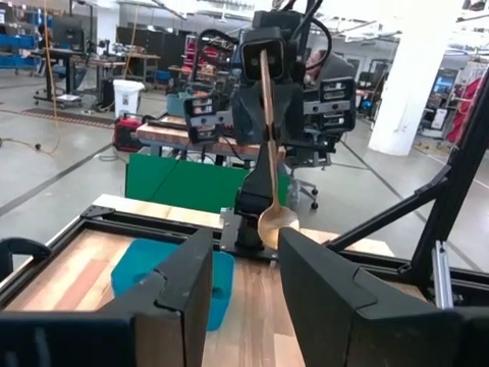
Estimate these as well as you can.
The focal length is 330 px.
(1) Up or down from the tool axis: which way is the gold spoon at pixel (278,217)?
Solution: down
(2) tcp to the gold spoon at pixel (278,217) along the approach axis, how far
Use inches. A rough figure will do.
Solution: 7 inches
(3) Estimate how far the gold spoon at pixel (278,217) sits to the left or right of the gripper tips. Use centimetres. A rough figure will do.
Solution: 5 centimetres right
